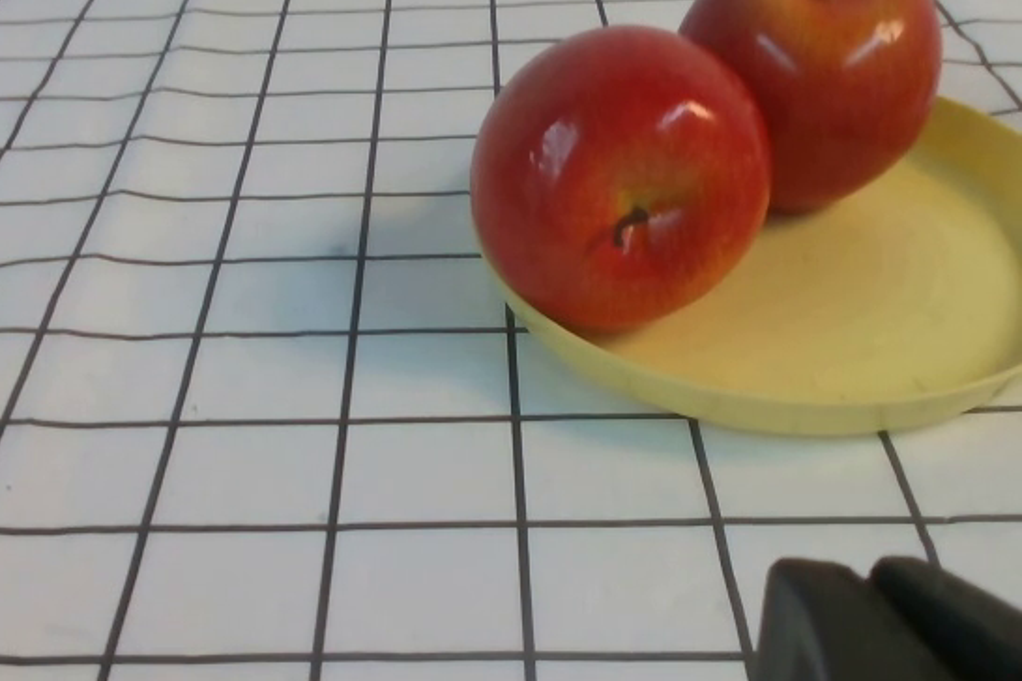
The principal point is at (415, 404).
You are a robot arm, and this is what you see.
Operator: I need the 3D location of the apple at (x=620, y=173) in the camera's coordinate frame (x right, y down, z forward). What is it in cm?
Robot: (5.2, -5.9, 28.9)
